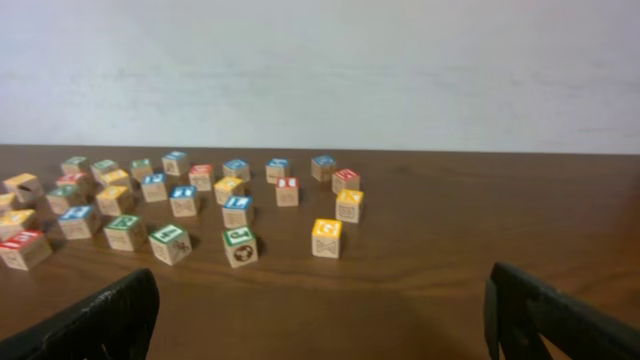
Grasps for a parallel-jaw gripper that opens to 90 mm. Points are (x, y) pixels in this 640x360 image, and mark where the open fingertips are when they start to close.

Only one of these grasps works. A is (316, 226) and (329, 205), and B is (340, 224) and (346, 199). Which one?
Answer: B

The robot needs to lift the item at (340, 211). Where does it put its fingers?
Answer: [[330, 208], [369, 214]]

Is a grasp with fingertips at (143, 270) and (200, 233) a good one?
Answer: Yes

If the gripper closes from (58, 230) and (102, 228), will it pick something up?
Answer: Yes

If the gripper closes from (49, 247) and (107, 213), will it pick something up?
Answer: No

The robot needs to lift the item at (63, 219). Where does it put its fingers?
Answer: [[59, 230], [104, 225]]

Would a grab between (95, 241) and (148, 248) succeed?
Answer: Yes

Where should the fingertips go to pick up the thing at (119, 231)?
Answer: [[100, 251], [155, 227]]

